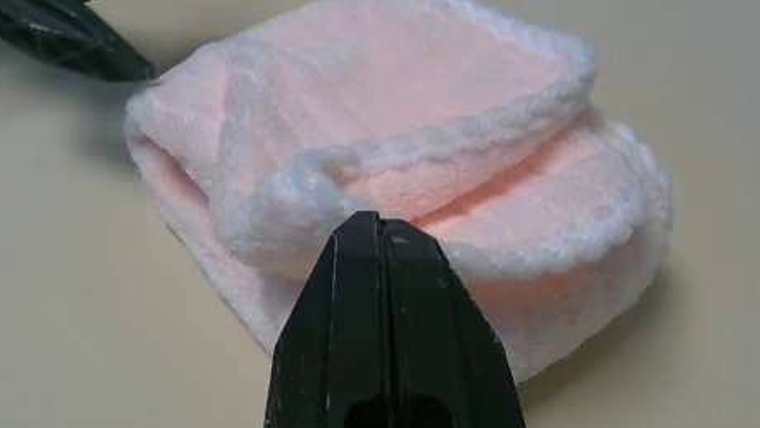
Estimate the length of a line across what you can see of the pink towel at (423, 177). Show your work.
Real size ≈ 13.5 cm
Opposite edges: (224, 297), (595, 74)
Size in the image = sqrt((595 - 224)^2 + (297 - 74)^2) = 433 px
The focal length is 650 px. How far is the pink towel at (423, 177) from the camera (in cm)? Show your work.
Depth = focal length * real size / size in the image = 650 * 13.5 / 433 = 20.3 cm
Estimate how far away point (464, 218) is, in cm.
17.6
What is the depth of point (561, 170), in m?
0.18
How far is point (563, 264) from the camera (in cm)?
16.1
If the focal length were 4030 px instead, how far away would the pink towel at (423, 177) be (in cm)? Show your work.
Depth = focal length * real size / size in the image = 4030 * 13.5 / 433 = 125.6 cm
